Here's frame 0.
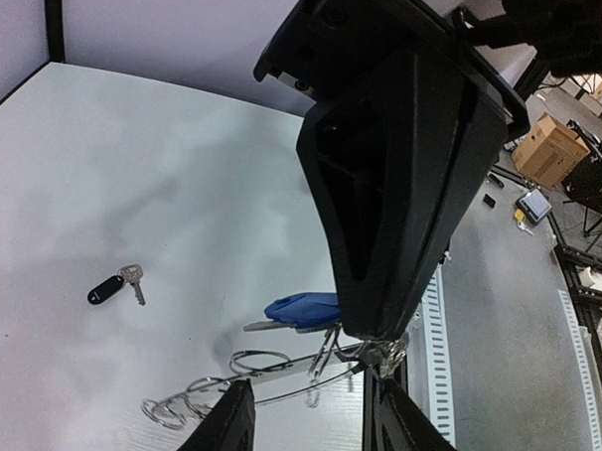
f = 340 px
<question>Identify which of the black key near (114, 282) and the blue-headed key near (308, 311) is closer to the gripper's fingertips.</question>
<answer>the blue-headed key</answer>
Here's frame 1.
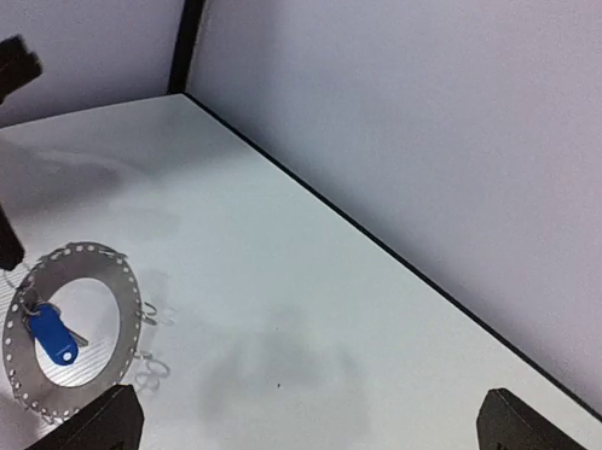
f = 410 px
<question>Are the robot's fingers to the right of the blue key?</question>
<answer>yes</answer>
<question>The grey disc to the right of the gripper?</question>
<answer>no</answer>
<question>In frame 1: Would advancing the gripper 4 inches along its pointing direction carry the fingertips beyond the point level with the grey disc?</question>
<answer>no</answer>
